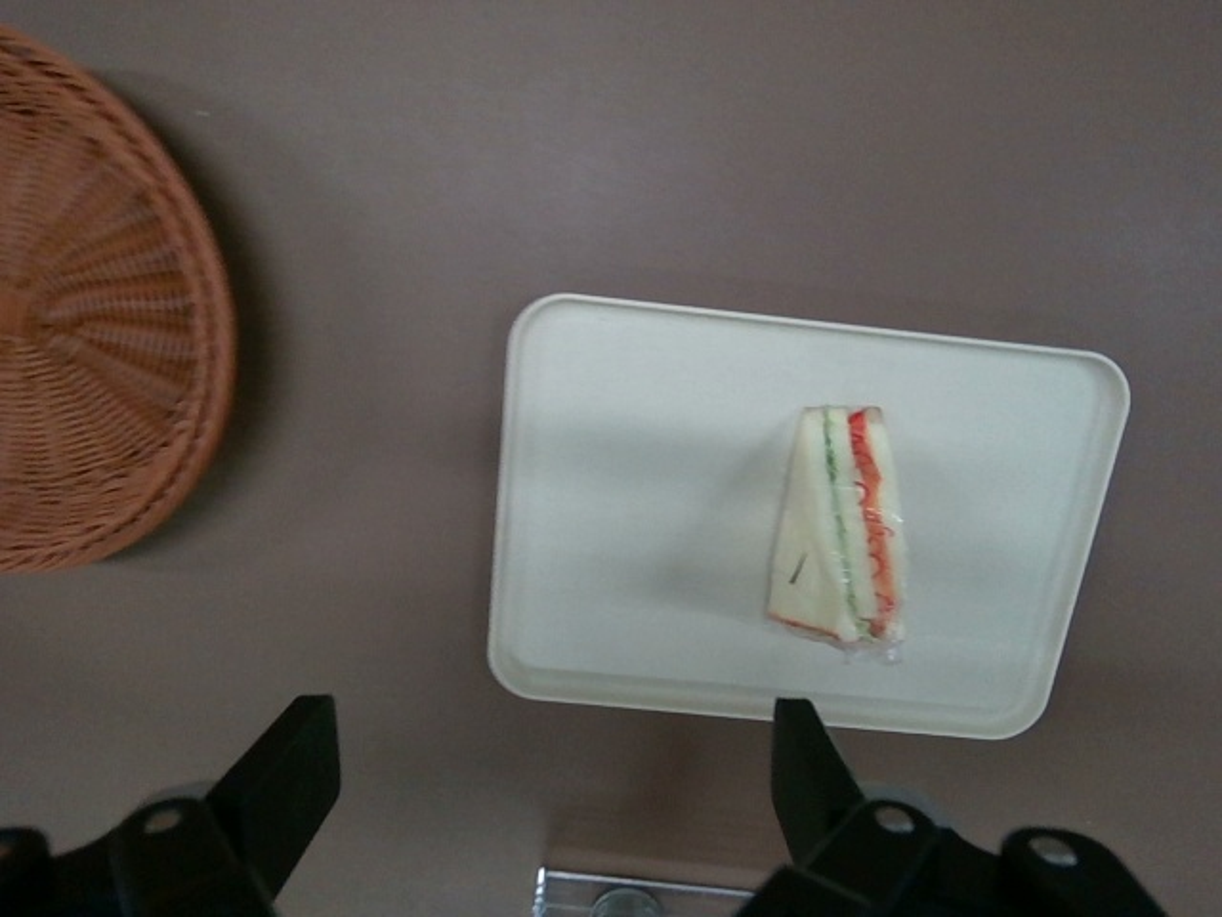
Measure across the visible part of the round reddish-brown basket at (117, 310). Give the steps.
Actual span ~ 23.6 cm
Opposite edges: (117, 100), (117, 549)
Span in pixels = 549 - 100 = 449 px
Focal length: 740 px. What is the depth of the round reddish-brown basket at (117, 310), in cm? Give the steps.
Depth = focal length * actual span / span in pixels = 740 * 23.6 / 449 = 38.9 cm
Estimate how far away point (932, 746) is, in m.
0.514
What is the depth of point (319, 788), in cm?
14.1
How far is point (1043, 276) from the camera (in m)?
0.435
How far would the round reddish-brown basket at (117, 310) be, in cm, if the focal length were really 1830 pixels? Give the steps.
Depth = focal length * actual span / span in pixels = 1830 * 23.6 / 449 = 96.2 cm
